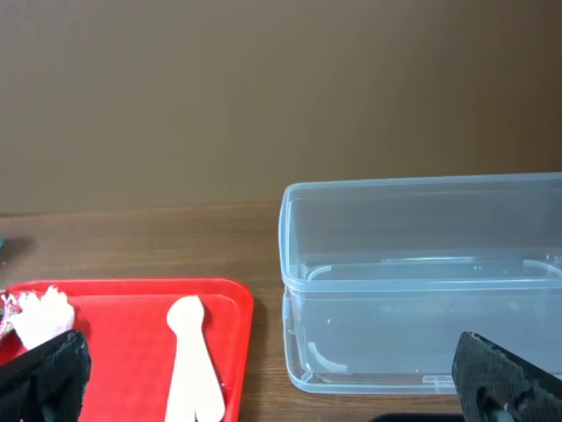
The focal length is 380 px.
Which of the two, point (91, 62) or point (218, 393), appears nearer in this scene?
point (218, 393)

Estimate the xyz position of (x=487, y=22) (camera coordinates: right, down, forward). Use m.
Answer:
(0.275, -0.251, 0.508)

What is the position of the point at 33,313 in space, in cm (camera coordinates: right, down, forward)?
(-24.4, 10.1, 36.6)

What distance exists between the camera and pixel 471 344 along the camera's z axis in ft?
0.29

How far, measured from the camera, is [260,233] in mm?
532

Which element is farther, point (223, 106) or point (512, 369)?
point (223, 106)

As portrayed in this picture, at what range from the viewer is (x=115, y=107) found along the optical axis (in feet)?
1.83

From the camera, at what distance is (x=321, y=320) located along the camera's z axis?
29.0cm

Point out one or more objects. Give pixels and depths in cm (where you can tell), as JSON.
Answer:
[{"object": "red tray", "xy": [112, 341], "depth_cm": 35.2}, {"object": "tub", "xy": [463, 281]}]

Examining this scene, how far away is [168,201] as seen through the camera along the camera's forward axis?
0.63 m

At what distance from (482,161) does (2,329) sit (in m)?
0.67

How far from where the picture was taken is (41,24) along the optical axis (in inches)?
19.81

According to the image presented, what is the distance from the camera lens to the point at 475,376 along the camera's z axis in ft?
0.28

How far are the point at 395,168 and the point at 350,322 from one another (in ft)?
1.24

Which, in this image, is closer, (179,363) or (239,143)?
(179,363)

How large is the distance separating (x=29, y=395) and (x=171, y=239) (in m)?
0.47

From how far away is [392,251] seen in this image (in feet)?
1.48

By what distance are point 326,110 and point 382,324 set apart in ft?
1.19
